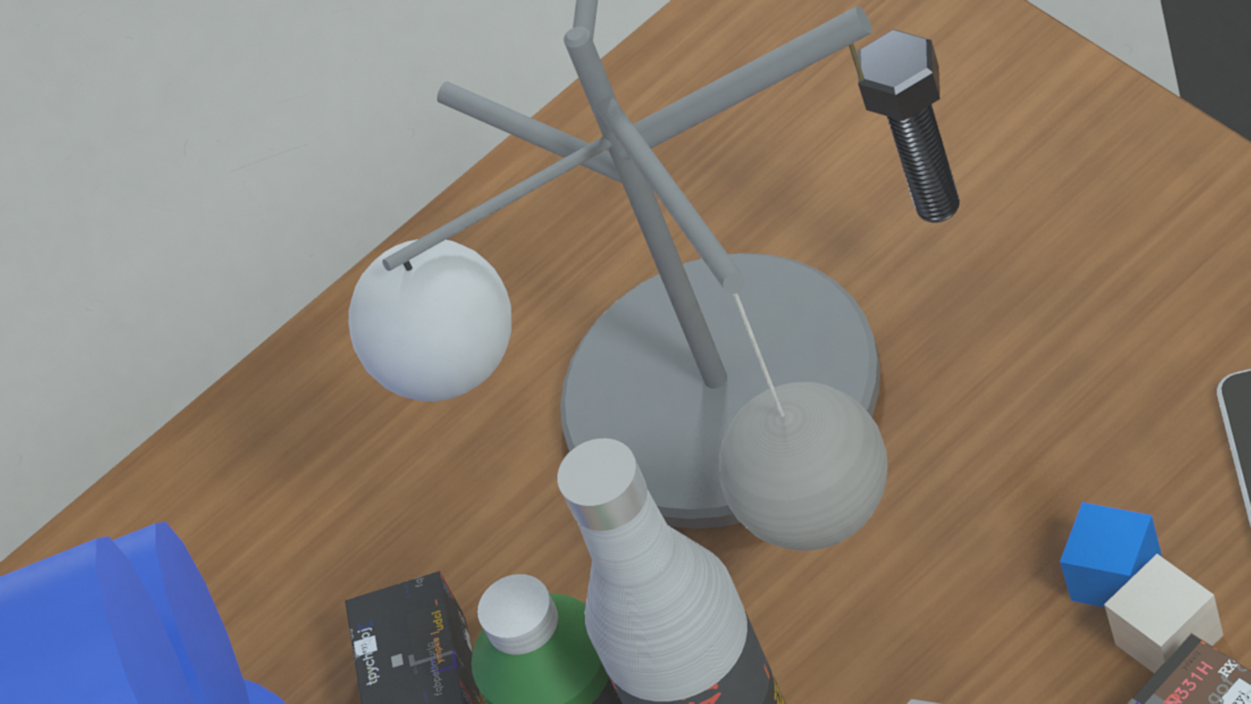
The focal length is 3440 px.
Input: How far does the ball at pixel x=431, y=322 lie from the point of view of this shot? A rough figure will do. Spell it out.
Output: five feet
